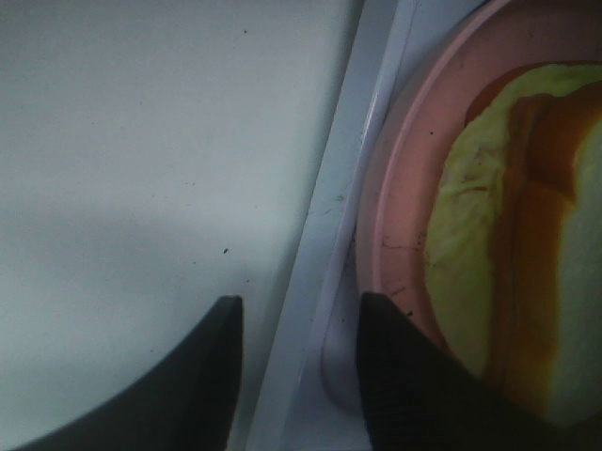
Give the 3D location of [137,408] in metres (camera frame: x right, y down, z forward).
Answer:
(-0.024, 0.029, 0.070)

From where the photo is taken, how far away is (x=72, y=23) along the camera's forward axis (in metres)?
0.18

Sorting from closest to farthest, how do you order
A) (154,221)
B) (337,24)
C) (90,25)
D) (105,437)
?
(105,437) → (90,25) → (154,221) → (337,24)

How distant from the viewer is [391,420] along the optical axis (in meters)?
0.09

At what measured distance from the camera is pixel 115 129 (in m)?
0.20

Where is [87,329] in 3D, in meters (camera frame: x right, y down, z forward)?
(-0.091, 0.052, 0.203)

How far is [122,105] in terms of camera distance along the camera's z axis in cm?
19.4

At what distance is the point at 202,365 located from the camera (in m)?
0.08

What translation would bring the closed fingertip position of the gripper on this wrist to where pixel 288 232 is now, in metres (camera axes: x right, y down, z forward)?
(-0.007, -0.019, 0.114)

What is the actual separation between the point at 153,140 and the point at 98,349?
9.4 centimetres

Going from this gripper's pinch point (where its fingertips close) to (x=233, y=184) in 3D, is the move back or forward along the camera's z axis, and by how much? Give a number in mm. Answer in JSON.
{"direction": "forward", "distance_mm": 99}

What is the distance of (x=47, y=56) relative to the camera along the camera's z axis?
180mm

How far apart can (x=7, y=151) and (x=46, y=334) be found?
7.6 centimetres

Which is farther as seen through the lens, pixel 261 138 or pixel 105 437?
pixel 261 138

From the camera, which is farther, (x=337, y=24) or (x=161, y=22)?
(x=337, y=24)

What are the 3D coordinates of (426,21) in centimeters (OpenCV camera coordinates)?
(5.2, -7.8, 19.6)

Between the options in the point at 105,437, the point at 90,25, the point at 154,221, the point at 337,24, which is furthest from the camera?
the point at 337,24

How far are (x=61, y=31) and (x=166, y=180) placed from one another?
69 millimetres

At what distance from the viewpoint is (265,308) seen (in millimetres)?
236

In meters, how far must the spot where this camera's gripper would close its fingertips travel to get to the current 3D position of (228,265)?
0.11

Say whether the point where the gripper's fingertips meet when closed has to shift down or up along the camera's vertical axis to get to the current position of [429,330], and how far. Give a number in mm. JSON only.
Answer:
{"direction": "down", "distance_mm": 22}

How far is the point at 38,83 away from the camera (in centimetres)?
18.1

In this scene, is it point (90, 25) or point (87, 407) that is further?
point (87, 407)

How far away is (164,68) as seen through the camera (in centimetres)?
19.8

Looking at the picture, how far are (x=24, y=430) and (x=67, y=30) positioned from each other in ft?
0.54

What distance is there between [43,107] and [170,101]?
4.8 centimetres

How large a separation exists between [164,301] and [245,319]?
0.136ft
